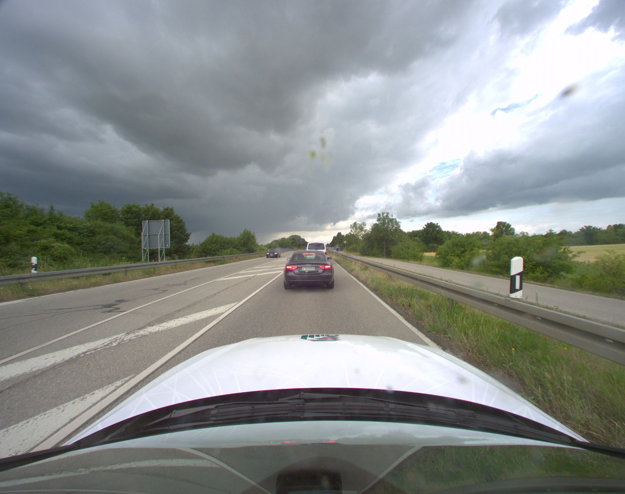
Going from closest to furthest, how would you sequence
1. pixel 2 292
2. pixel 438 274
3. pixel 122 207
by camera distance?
pixel 2 292
pixel 438 274
pixel 122 207

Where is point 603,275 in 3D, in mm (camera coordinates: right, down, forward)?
(10200, 1039, 8315)

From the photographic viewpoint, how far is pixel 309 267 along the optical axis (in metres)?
7.80

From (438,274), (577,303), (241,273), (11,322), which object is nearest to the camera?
(11,322)

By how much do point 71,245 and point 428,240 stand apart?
73680mm

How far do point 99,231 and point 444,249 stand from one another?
30467 mm

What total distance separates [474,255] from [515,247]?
12.4 feet

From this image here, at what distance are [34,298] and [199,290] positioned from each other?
4786mm

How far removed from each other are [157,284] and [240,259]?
19140mm

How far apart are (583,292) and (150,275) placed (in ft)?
60.5

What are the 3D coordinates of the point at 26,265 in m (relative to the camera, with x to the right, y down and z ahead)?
(-17.63, 1.21, 14.21)

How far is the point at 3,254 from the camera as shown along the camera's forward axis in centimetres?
1378

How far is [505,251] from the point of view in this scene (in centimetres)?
1187

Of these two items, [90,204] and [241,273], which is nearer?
[241,273]

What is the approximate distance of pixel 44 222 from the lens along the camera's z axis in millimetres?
19868

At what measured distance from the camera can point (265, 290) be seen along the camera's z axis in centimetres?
829

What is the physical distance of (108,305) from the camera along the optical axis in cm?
638

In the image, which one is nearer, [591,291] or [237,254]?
[591,291]

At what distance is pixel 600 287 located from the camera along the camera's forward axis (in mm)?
7662

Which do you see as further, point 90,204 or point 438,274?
point 90,204

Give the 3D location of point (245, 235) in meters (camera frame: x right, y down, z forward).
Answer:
(-13.70, -1.89, 44.89)

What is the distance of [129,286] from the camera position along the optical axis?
9659 millimetres

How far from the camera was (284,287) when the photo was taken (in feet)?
27.0
